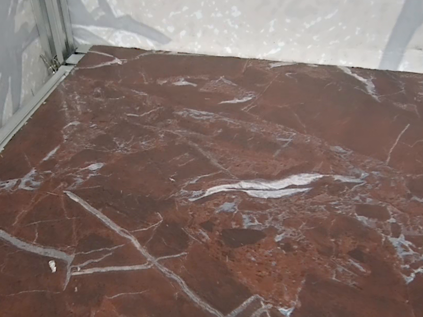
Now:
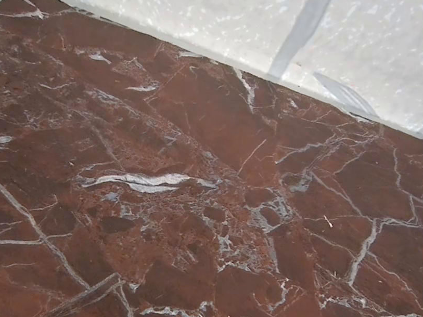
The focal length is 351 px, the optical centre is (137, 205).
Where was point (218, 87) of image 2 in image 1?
[326, 85]
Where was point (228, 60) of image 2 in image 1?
[327, 64]
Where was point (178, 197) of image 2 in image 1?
[315, 198]
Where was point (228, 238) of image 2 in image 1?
[405, 239]
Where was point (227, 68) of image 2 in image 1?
[330, 67]
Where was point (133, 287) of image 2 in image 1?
[285, 312]
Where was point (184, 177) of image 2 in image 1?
[316, 176]
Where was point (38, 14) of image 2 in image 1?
[116, 61]
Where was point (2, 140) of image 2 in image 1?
[93, 167]
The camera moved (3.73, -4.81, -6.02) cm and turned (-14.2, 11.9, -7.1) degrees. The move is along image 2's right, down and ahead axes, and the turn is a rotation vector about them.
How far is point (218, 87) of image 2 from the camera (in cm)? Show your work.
In image 1: (326, 85)
Lens distortion: small, but non-square pixels can throw off triangulation
Depth ≈ 39.4 cm
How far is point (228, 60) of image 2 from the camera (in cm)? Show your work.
In image 1: (327, 64)
Lens distortion: small, but non-square pixels can throw off triangulation
Depth ≈ 42.7 cm
